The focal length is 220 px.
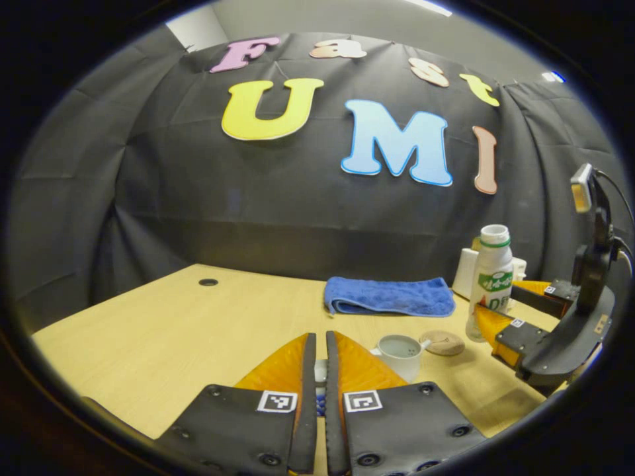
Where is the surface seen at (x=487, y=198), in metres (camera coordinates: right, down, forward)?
(0.672, -0.184, 0.636)

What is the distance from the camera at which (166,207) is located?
62.5 centimetres

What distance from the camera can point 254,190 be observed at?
2.104 feet

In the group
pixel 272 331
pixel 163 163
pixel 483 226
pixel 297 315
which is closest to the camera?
pixel 272 331

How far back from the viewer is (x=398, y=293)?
1.693ft

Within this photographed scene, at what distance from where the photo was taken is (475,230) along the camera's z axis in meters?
0.66

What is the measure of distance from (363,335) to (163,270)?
75.8cm

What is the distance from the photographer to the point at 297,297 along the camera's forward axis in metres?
0.54

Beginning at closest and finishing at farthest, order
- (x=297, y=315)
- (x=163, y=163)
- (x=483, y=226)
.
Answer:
(x=297, y=315)
(x=163, y=163)
(x=483, y=226)

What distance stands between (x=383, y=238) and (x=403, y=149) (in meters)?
0.35

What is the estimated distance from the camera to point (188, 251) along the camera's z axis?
685mm

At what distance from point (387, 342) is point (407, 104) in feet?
2.82

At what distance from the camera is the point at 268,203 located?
64.9 cm

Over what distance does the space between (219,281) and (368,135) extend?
0.70 metres

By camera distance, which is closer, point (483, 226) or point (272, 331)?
point (272, 331)

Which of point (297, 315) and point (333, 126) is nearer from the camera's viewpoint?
point (297, 315)

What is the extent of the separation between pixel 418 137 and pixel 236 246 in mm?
760

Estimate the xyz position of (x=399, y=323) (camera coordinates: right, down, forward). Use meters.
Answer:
(0.176, 0.210, 0.405)

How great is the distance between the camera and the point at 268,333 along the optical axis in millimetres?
339

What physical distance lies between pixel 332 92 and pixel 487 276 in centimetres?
79.5

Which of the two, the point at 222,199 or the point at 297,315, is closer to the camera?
the point at 297,315

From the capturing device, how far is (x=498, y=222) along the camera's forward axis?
25.66 inches

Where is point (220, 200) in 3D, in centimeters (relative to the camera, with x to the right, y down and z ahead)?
(-31.8, -14.0, 64.2)
